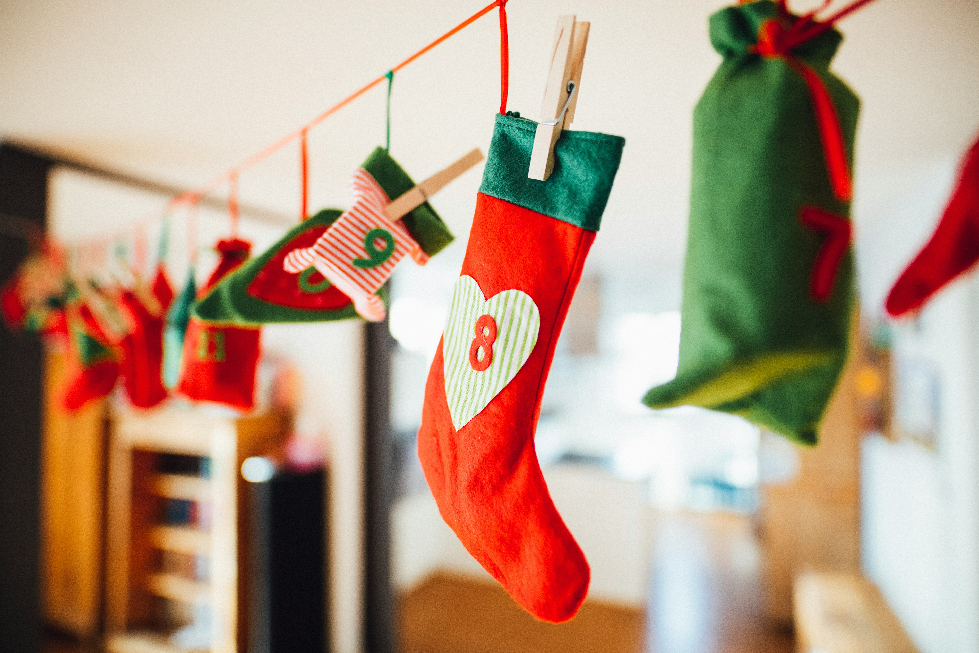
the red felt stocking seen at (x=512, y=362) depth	249 mm
